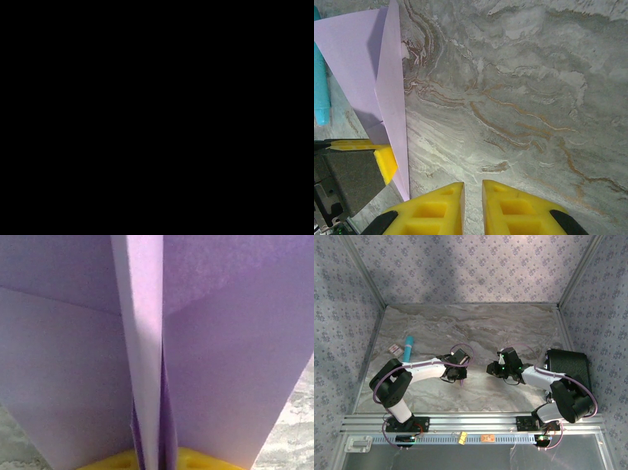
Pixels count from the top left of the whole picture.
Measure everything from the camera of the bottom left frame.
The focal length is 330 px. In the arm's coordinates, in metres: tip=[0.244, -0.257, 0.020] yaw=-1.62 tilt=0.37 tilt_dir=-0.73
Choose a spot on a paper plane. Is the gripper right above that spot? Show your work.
Paper plane: at (231, 310)
Spot straight below the gripper: (152, 455)
Error right in the image ≈ 0.013 m
Error up in the image ≈ 0.045 m
Image right, in the arm's axes = (cos(yaw), sin(yaw)) = (cos(-1.62), sin(-1.62)) = (-0.049, -0.999)
Image up, in the arm's axes = (-sin(yaw), cos(yaw)) = (0.999, -0.049)
Move = error right * image right + error up * image up = 0.013 * (-0.049, -0.999) + 0.045 * (0.999, -0.049) = (0.044, -0.015) m
Target = tip + move = (0.244, -0.257) + (0.044, -0.015) = (0.288, -0.272) m
Distance to move = sqrt(0.044^2 + (-0.015)^2) = 0.046 m
Lined up (within 0.02 m)? 0.046 >= 0.02, so no
